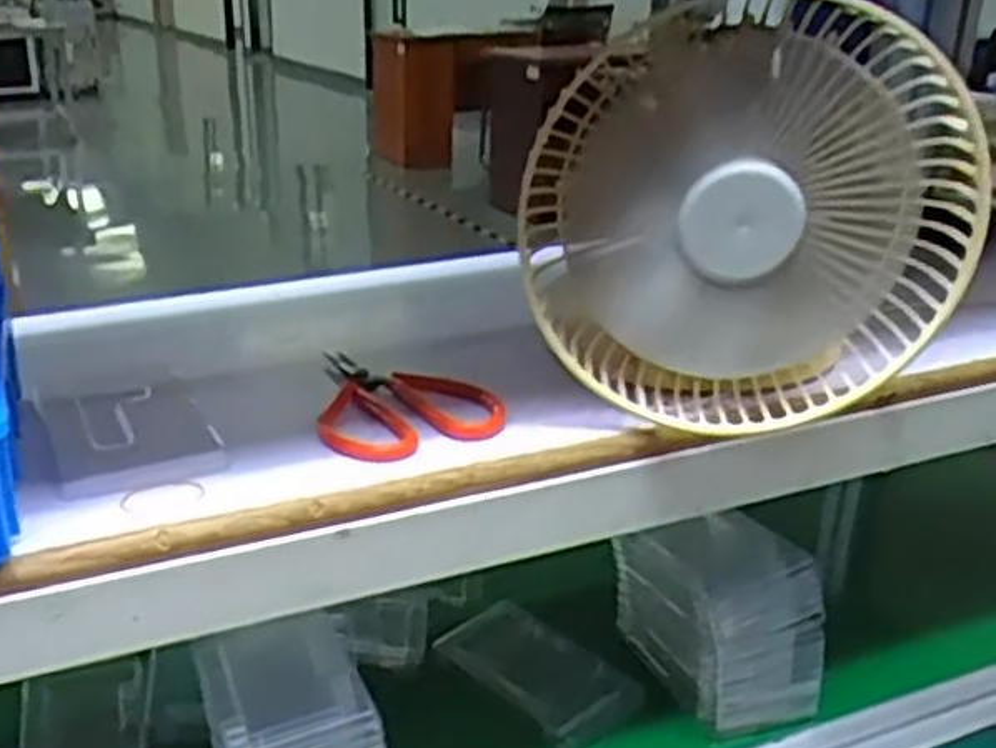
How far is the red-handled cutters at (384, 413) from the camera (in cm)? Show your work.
Endpoints: (329, 372), (506, 414)
True size ≈ 9.3 cm
Apparent size = √((506 − 329)² + (414 − 372)²) = 182 px
Focal length ≈ 1070 px
Distance = focal length × true size / apparent size = 1070 × 9.3 / 182 = 54.7 cm
